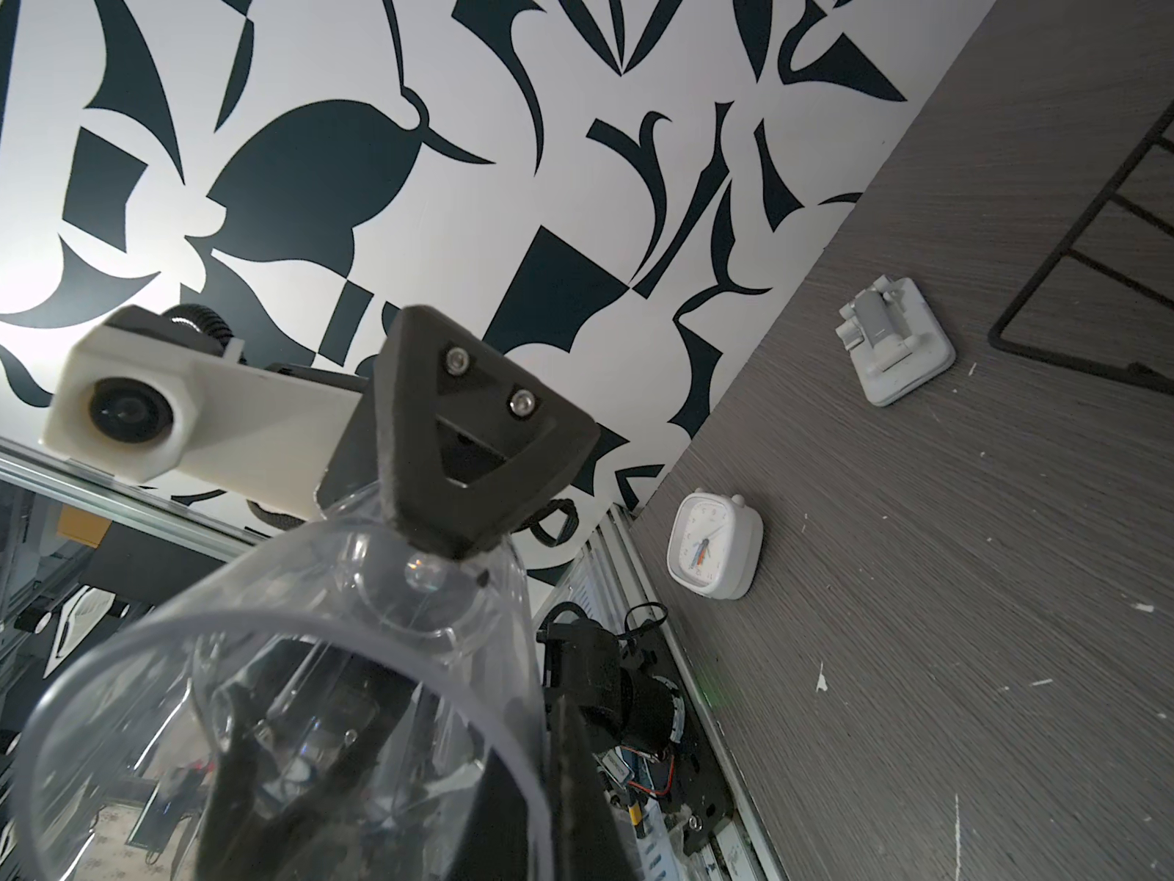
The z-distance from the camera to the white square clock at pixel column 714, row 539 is 0.477m.
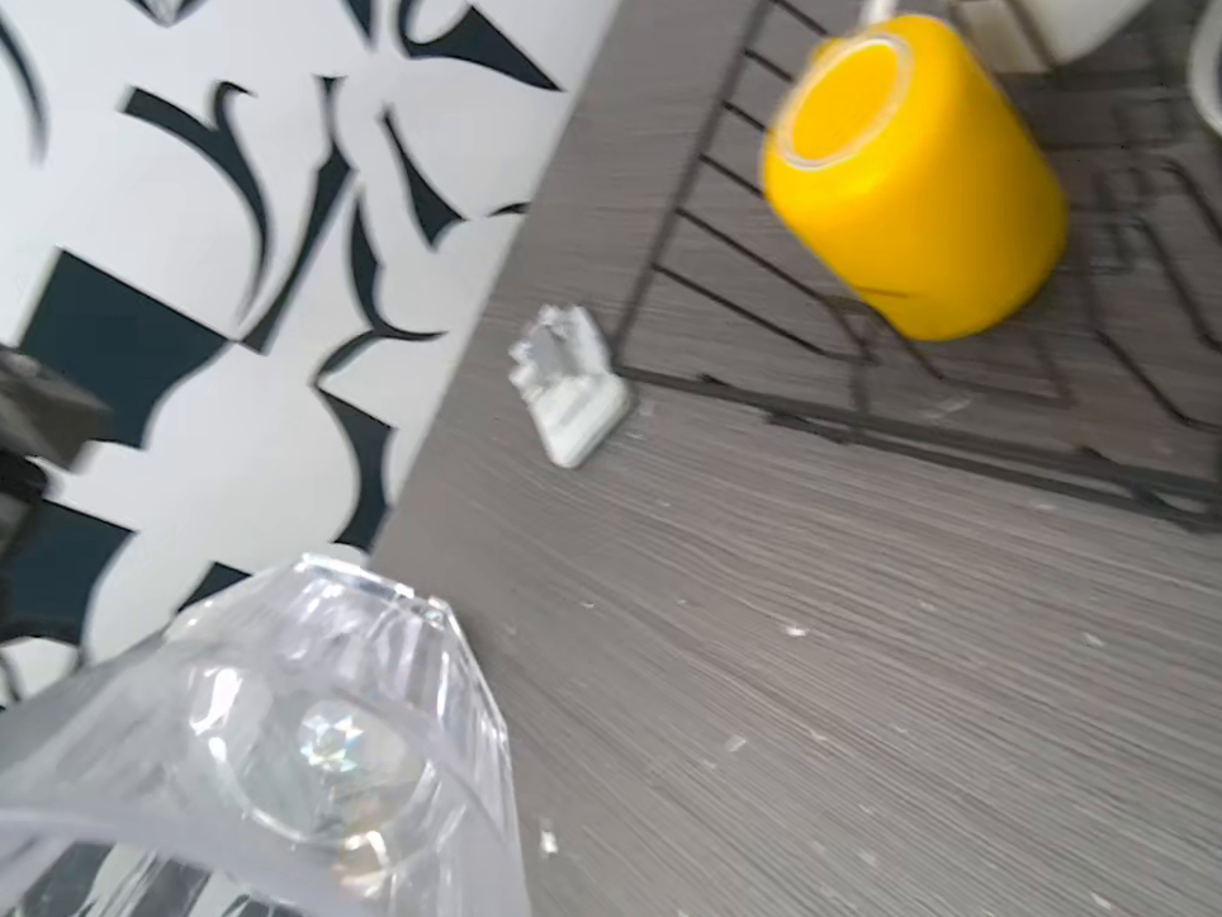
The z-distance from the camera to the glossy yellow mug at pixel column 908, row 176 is 0.297m.
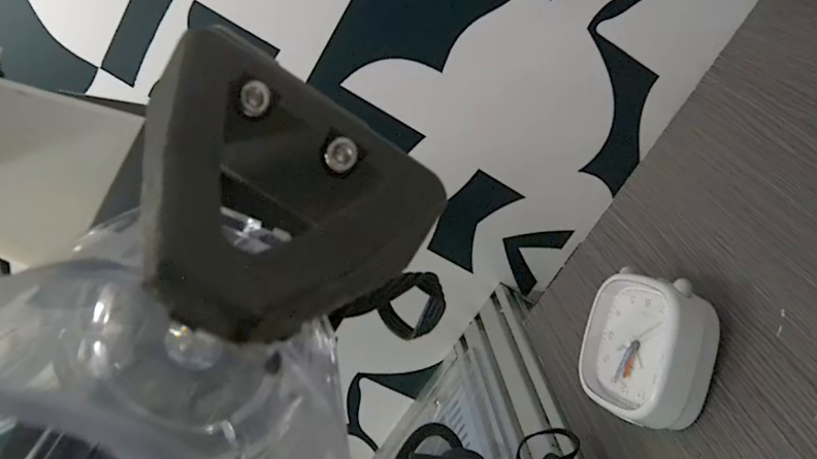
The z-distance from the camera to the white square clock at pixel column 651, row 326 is 0.472m.
